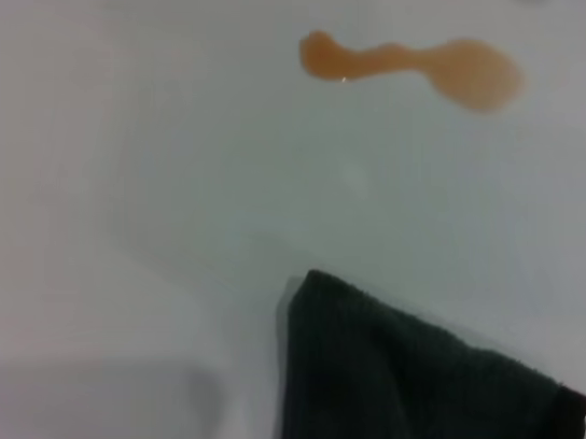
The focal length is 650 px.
<question>Quick one: depth of the puddle at pixel (x=417, y=67), in cm? Digits only.</question>
<answer>25.9</answer>
<question>I'd like the distance from the camera to the spot at (x=194, y=410). (Unit: cm) Digits only.</question>
<answer>19.4</answer>
<question>Estimate how far the spot at (x=214, y=95) lies from the puddle at pixel (x=417, y=67) in the physical scene. (Unit: cm) Digits only.</question>
<answer>8.2</answer>
<question>Depth-wise, which is further back, the spot at (x=456, y=407) or the spot at (x=214, y=95)?</question>
<answer>spot at (x=214, y=95)</answer>
<question>Where along the depth axis is the spot at (x=173, y=408), counting from the camera, in cm? Digits only.</question>
<answer>19.3</answer>
